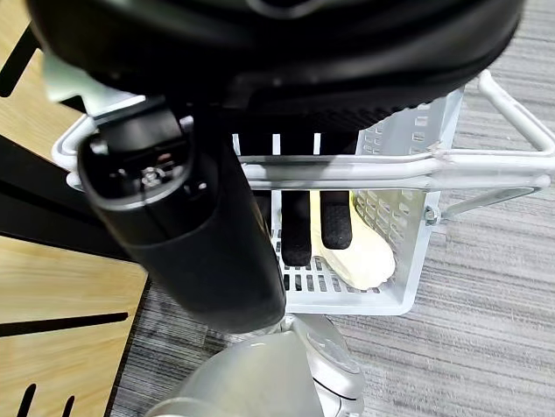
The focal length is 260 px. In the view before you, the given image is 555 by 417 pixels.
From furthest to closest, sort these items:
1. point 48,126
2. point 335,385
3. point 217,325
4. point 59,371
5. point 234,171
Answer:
point 59,371 > point 48,126 > point 335,385 > point 217,325 > point 234,171

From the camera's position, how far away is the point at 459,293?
583 mm

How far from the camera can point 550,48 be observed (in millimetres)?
733

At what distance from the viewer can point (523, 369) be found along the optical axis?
52.5 cm

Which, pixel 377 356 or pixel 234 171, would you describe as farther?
pixel 377 356

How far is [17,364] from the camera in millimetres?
327

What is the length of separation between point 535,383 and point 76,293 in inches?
34.19

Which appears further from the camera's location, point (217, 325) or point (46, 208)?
point (46, 208)

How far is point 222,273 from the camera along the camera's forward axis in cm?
6.7

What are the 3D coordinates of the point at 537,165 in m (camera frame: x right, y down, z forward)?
(0.110, -0.018, 0.112)

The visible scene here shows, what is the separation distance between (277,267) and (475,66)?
68 mm

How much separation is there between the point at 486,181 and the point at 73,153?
0.184m

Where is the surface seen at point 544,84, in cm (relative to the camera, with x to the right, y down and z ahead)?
(71.1, -32.9, 70.3)

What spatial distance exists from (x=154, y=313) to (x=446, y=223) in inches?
28.92

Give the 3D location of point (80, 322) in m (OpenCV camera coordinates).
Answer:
(-0.315, 0.183, 0.419)

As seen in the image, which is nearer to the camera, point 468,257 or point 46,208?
point 46,208

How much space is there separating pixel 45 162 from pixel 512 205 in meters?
0.889

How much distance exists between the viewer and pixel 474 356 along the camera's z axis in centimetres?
54.3

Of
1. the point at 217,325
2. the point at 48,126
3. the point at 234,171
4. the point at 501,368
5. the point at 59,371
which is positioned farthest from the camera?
the point at 501,368

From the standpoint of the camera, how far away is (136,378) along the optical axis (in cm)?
59.7

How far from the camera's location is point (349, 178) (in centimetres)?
10.2

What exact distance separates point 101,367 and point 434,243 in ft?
2.429

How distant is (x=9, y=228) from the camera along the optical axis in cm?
29.8
